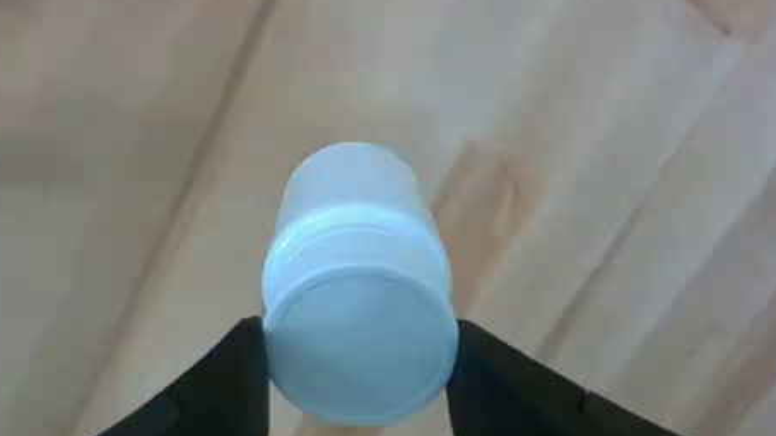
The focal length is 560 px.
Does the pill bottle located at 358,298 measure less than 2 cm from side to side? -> No
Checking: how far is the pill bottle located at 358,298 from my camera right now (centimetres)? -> 9.5
